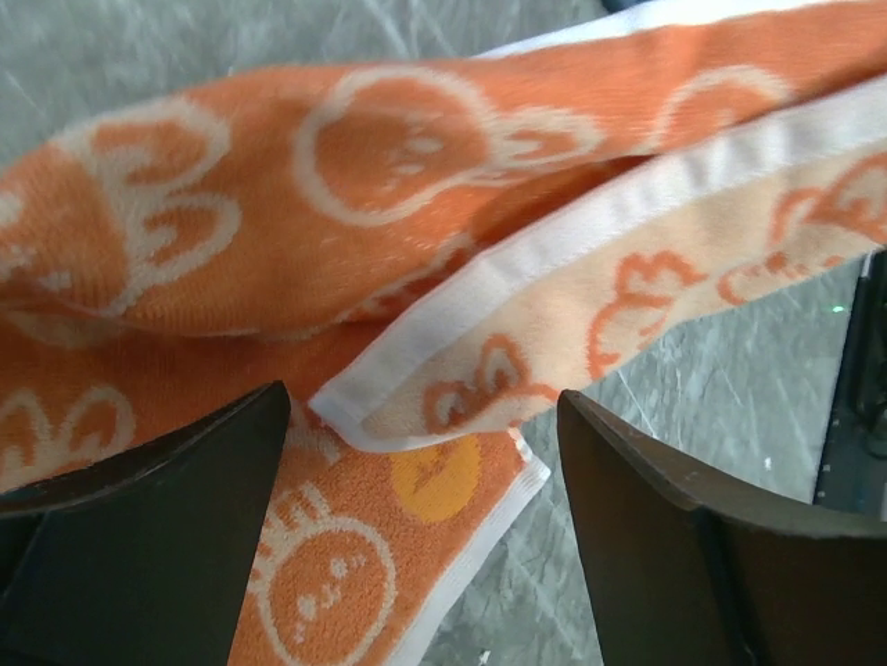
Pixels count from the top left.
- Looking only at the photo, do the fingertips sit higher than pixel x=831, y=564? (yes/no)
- Yes.
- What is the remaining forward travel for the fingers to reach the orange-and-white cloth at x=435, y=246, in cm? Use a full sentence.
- The remaining forward travel before the fingers are even with the orange-and-white cloth at x=435, y=246 is 3.3 cm.
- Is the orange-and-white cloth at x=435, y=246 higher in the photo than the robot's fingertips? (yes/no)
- Yes.
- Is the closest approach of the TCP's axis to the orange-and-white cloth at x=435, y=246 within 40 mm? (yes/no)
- yes
